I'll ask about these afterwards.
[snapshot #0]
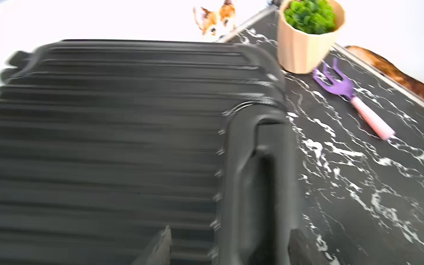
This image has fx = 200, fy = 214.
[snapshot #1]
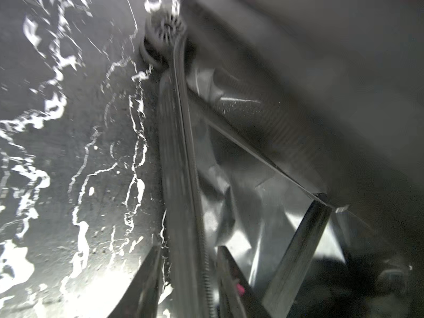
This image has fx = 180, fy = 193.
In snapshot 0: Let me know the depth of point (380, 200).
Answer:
0.339 meters
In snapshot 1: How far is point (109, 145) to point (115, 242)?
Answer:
0.106 meters
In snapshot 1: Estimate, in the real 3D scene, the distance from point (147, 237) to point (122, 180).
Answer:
0.073 meters
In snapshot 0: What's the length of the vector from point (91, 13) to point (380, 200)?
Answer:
0.618 meters
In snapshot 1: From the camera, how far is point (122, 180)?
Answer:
0.203 meters
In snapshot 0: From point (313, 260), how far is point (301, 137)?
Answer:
0.377 meters
